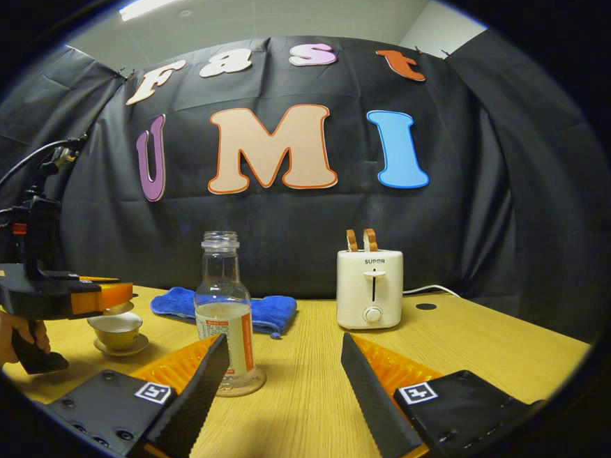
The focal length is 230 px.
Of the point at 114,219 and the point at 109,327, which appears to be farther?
the point at 114,219

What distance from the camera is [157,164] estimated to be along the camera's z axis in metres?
0.547

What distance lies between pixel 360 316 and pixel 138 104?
1.249 metres

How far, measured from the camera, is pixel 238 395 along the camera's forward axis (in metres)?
0.180

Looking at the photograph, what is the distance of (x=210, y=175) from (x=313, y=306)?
545 millimetres

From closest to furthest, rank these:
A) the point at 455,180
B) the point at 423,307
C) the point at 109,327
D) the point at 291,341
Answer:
the point at 109,327 < the point at 291,341 < the point at 423,307 < the point at 455,180

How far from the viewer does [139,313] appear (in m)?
0.396

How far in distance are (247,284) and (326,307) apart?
0.837 feet

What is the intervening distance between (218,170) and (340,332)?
60.5 centimetres

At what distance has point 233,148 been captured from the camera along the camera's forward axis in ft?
2.059

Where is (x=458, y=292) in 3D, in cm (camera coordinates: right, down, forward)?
(51.8, 22.8, 59.0)

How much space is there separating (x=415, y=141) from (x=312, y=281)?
0.600 metres

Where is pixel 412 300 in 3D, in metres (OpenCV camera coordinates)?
(0.317, 0.231, 0.567)

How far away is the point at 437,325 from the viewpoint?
0.366 meters

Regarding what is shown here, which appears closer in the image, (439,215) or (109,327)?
(109,327)

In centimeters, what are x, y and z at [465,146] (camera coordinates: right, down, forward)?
(56.9, -33.8, 59.0)

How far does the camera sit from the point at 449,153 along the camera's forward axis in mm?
597

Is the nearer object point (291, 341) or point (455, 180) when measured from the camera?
point (291, 341)

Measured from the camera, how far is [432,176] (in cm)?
60.0

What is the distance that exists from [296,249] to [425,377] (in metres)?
0.563

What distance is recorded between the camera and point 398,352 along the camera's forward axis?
284mm

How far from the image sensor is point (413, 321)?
0.409 metres

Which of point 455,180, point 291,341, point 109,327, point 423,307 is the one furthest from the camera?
point 455,180
